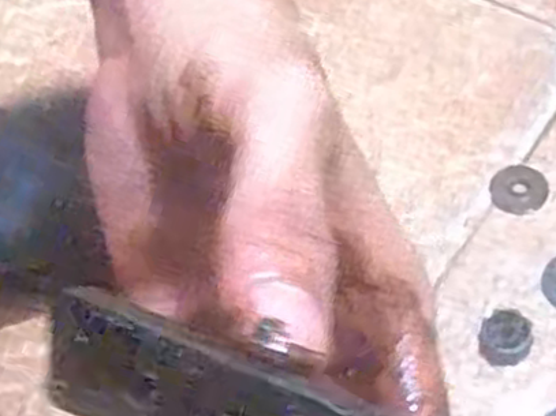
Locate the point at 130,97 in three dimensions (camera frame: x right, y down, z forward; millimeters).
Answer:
(-35, -27, 239)

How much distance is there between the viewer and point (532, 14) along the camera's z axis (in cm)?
57.0

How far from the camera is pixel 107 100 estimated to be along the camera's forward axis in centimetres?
24.7

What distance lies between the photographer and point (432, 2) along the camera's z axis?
0.581m

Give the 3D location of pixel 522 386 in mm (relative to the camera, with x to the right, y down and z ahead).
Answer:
(113, 83, 447)

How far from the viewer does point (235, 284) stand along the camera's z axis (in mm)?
162

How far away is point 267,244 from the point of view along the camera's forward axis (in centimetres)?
16.6

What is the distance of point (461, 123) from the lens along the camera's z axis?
530 mm

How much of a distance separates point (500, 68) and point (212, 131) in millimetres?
386

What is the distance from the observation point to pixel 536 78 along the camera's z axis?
0.541m

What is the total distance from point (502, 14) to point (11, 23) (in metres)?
0.300

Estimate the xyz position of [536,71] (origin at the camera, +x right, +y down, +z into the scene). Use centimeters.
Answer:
(14.6, -7.7, 54.4)

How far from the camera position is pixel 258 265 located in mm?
164

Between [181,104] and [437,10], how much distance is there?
401mm

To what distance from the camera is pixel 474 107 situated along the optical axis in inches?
21.12
